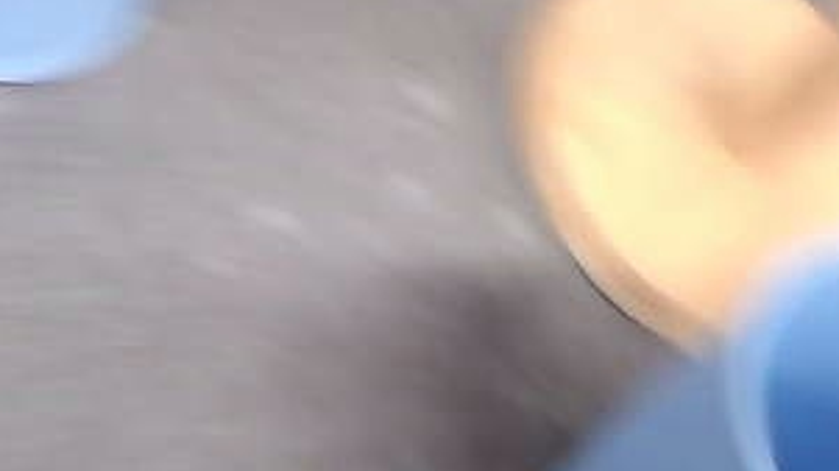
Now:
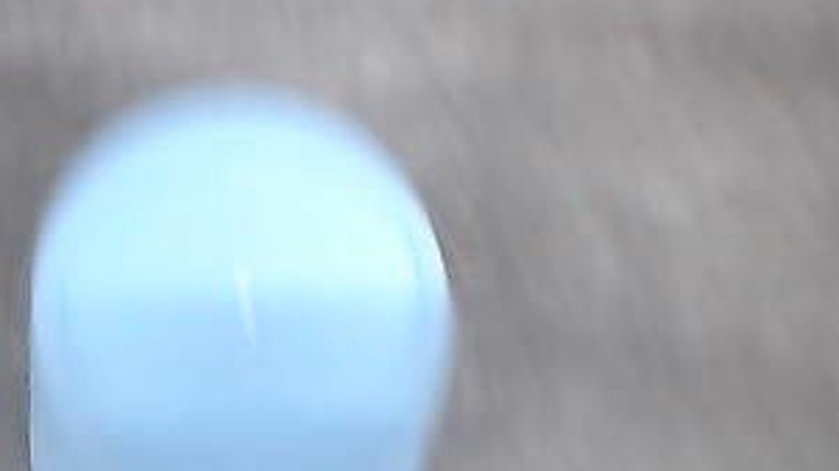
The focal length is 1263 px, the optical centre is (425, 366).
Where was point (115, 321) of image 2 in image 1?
out of view
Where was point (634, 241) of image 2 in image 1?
out of view
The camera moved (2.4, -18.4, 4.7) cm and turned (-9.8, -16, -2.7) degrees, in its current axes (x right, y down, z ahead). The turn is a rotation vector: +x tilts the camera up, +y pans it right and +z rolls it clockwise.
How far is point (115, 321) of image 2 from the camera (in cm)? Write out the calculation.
Same point in image 1: out of view, so can't triangulate
Depth by eye ≈ 17.2 cm
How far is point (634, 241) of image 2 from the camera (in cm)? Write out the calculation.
Same point in image 1: out of view, so can't triangulate
Depth by eye ≈ 30.6 cm
